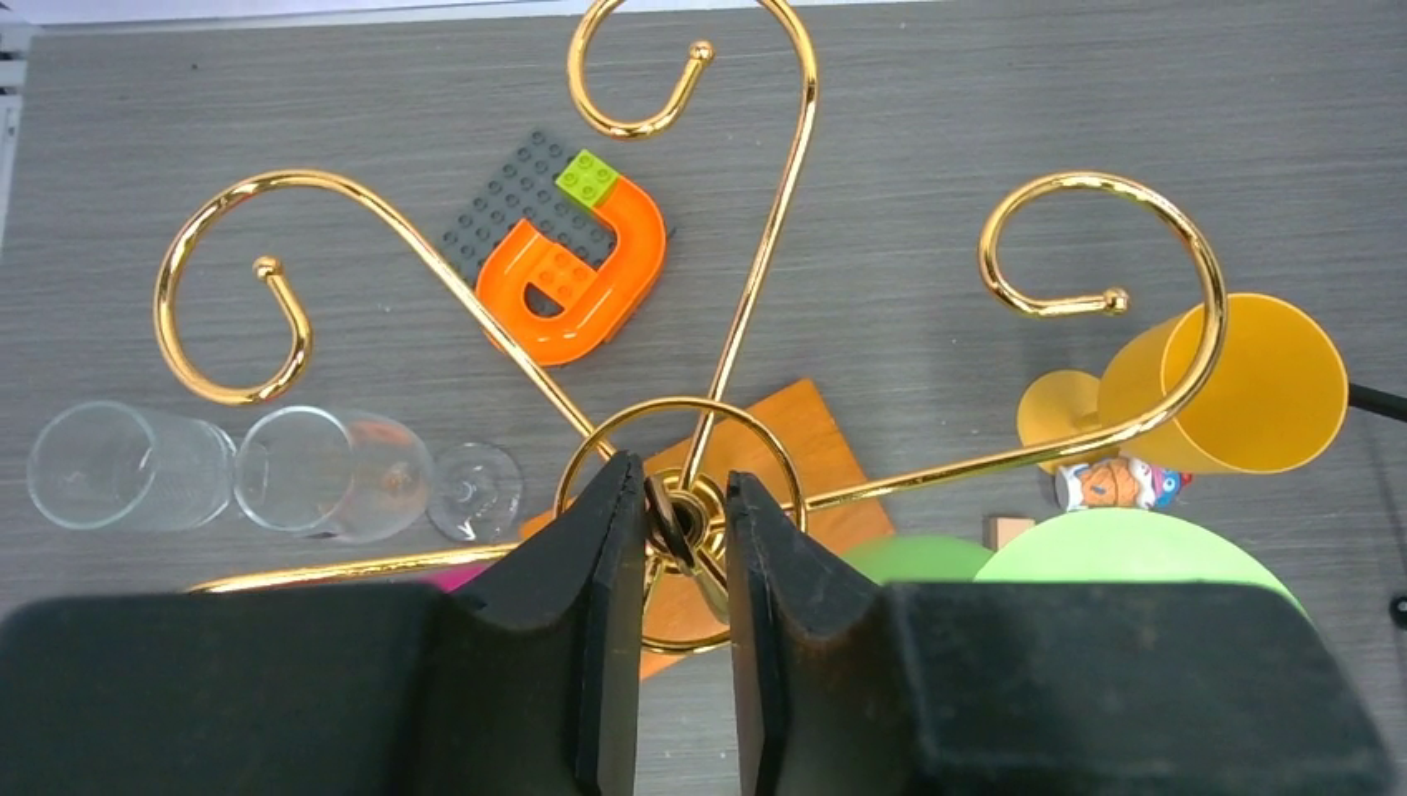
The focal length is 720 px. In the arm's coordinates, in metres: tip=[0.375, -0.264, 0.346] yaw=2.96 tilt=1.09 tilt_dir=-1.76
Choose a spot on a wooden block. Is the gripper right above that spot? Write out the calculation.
Wooden block: at (793, 413)
Spot straight below the gripper: (688, 488)
Gap right in the image ≈ 0.068 m
Gap up in the image ≈ 0.079 m
Image right, in the arm's axes = (cos(yaw), sin(yaw)) = (cos(2.96), sin(2.96)) = (-0.984, 0.181)
Image up, in the arm's axes = (-sin(yaw), cos(yaw)) = (-0.181, -0.984)
Move = gap right × image right + gap up × image up = 0.068 × (-0.984, 0.181) + 0.079 × (-0.181, -0.984) = (-0.081, -0.065) m
Goal = tip + move = (0.375, -0.264) + (-0.081, -0.065) = (0.294, -0.329) m
Length of the move = √((-0.081)² + (-0.065)²) = 0.104 m
Lined up (within 0.02 m)? 0.104 ≥ 0.02, so no
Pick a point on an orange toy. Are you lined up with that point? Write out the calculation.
Orange toy: at (598, 297)
Spot straight below the gripper: (688, 488)
Gap right in the image ≈ -0.062 m
Gap up in the image ≈ 0.155 m
Image right, in the arm's axes = (cos(yaw), sin(yaw)) = (cos(2.96), sin(2.96)) = (-0.984, 0.181)
Image up, in the arm's axes = (-sin(yaw), cos(yaw)) = (-0.181, -0.984)
Move = gap right × image right + gap up × image up = -0.062 × (-0.984, 0.181) + 0.155 × (-0.181, -0.984) = (0.033, -0.164) m
Goal = tip + move = (0.375, -0.264) + (0.033, -0.164) = (0.408, -0.428) m
Length of the move = √(0.033² + (-0.164)²) = 0.167 m
Lined up (within 0.02 m)? 0.167 ≥ 0.02, so no
